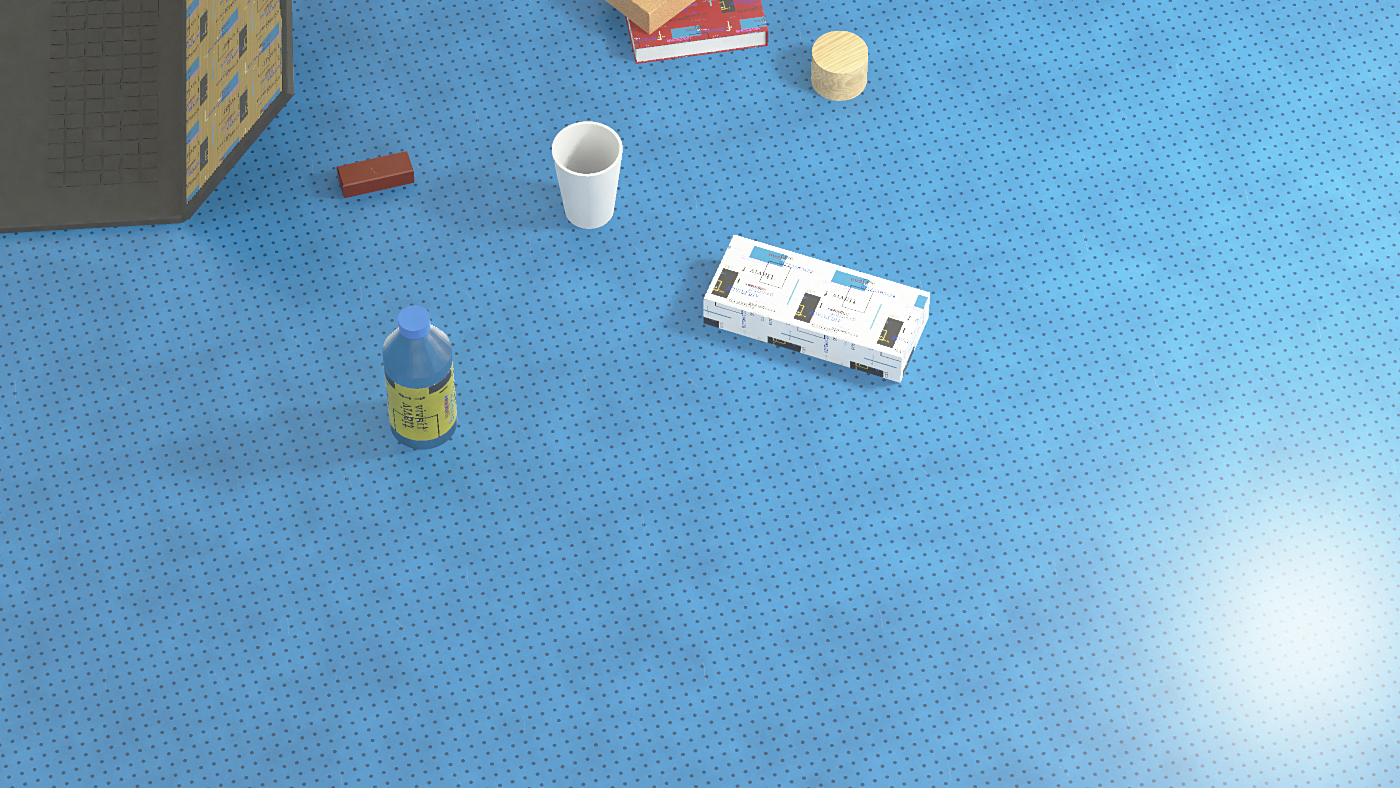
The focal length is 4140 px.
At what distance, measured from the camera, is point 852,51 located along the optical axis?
424.0cm

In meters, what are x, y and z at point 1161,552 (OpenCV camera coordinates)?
(0.438, 0.150, 3.931)

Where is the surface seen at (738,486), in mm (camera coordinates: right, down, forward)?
(37, 89, 3976)

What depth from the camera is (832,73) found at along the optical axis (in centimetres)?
422.5

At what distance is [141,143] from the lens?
4209 mm

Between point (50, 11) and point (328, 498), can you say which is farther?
point (50, 11)

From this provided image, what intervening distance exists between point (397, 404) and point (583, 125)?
1.196ft

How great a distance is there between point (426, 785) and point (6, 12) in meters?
1.036

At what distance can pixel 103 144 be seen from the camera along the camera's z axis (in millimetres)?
4209

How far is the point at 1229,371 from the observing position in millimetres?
4056

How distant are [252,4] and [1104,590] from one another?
103.8cm

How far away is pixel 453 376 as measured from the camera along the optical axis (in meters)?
3.956

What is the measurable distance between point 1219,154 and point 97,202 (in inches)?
44.74

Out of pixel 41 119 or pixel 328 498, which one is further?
pixel 41 119

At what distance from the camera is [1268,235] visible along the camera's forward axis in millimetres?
4155

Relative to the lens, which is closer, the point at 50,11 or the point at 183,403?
the point at 183,403

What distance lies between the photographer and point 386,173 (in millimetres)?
4175
